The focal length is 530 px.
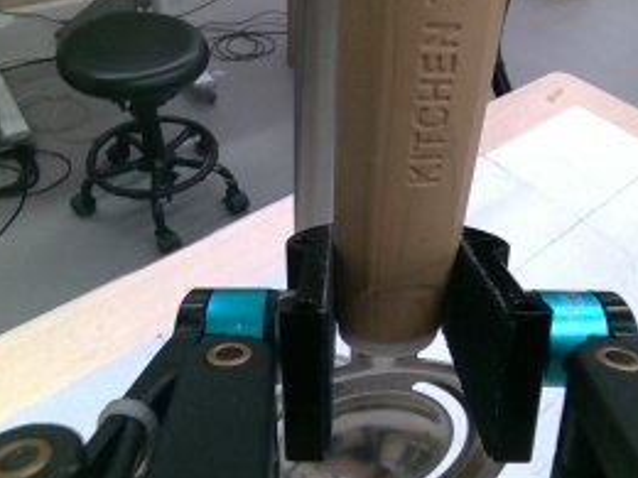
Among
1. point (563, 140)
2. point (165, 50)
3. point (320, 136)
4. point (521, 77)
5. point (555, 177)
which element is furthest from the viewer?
point (521, 77)

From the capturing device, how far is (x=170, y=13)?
219.5 cm

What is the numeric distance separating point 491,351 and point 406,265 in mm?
20

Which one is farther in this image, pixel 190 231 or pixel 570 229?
pixel 190 231

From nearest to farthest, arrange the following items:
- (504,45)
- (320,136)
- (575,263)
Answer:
1. (320,136)
2. (575,263)
3. (504,45)

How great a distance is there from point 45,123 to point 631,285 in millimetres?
1679

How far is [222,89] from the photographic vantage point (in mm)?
1822

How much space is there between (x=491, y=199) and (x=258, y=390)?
52.8cm

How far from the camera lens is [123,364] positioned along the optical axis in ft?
1.35

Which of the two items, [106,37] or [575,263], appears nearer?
[575,263]

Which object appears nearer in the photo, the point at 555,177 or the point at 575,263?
the point at 575,263

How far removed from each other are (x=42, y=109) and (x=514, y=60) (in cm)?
170.2

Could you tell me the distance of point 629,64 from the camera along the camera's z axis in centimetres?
209.9

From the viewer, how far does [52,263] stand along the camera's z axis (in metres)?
1.29

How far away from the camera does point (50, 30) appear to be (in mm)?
2053

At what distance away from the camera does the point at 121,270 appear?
50.74 inches

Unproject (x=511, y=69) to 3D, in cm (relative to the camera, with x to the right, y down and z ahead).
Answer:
(74.1, -65.0, 201.8)

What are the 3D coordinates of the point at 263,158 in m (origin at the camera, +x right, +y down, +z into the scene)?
(-0.161, -0.238, 1.586)

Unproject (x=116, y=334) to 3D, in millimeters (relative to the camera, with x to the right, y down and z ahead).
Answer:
(-165, 78, 440)

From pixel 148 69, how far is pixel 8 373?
2.635 feet

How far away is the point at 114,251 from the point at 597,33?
2.18m

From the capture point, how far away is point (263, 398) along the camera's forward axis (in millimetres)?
61

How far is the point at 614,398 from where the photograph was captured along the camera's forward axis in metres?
0.06
